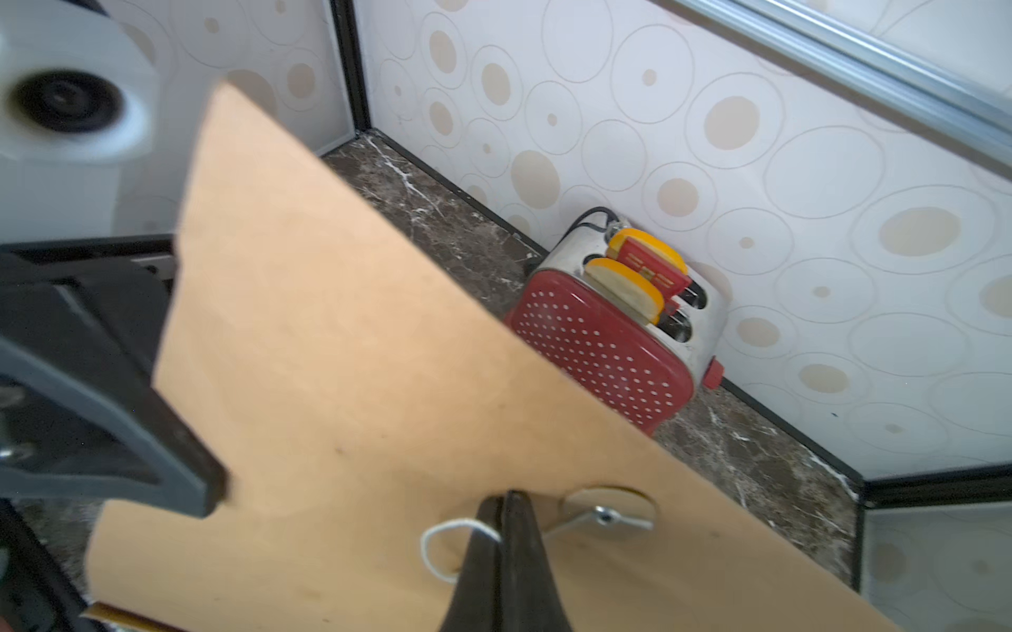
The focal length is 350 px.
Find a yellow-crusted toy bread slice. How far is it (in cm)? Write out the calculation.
Pixel: (625, 290)
Edges: (593, 259), (661, 310)
Span in the image = √((661 - 593)² + (310 - 259)²) = 85 px
Actual span ≈ 9.4 cm
Depth = focal length × actual span / span in the image = 350 × 9.4 / 85 = 38.7 cm
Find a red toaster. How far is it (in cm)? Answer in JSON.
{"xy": [601, 357], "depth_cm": 45.2}
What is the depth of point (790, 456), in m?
0.58
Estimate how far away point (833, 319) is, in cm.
49.4
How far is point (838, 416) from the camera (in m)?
0.57
